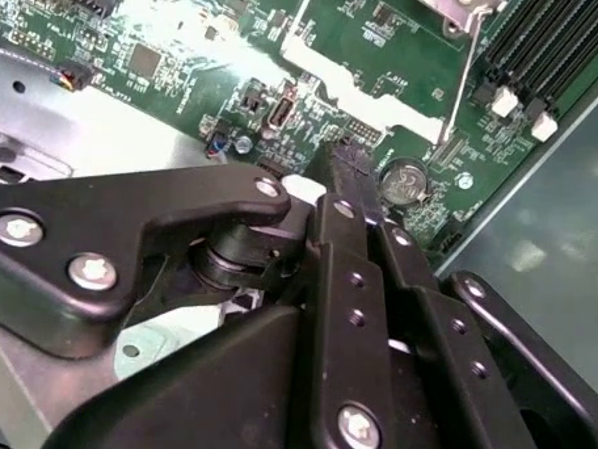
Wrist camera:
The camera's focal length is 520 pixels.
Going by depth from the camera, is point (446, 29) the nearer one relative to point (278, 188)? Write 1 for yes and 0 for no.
0
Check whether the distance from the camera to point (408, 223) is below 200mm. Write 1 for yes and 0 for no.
0
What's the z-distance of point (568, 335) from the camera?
Looks like 171mm.
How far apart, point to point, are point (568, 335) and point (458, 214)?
roughly 87mm
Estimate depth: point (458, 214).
I'd say 246mm.
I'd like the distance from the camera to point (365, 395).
69mm or so.
